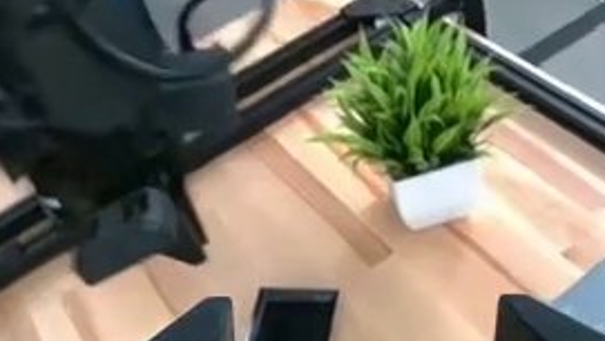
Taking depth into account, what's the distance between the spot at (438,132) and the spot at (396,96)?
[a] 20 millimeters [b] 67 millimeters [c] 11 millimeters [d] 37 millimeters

d

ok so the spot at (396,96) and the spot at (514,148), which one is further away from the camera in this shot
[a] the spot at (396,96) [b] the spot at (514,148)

b

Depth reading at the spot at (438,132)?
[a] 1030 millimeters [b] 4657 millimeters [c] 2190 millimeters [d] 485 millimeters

d

